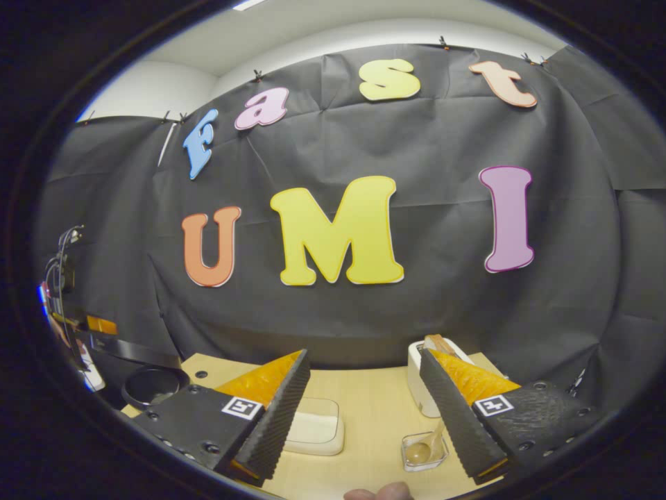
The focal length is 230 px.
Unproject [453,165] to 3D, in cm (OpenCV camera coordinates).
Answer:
(30.3, -26.0, 50.1)

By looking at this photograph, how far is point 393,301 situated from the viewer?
57.5 cm

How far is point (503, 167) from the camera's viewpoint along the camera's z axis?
440mm

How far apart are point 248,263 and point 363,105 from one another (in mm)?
670

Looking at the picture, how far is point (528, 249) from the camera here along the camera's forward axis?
0.442 metres

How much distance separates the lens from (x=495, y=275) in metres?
0.489

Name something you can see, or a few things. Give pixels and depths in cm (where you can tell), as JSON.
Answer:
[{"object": "white lidded box", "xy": [316, 427], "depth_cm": 38.5}, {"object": "wooden table", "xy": [370, 396], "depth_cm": 51.3}, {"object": "white toaster", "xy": [420, 382]}, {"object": "wooden spoon", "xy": [424, 450]}, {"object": "cooker", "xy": [152, 386]}]

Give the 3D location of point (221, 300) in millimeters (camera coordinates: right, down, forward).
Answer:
(-419, 198, 757)

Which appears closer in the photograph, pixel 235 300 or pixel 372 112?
pixel 372 112

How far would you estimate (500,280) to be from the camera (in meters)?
0.489

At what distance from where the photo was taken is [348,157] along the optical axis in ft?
1.928

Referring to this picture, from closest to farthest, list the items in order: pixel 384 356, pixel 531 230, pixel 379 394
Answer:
pixel 531 230 → pixel 379 394 → pixel 384 356

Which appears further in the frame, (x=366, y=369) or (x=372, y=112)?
(x=366, y=369)

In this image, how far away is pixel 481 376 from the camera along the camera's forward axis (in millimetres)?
78

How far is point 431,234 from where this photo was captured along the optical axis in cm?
53.0

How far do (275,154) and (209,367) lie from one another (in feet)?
3.173

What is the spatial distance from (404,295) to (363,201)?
299mm

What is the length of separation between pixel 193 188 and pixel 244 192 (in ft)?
0.957
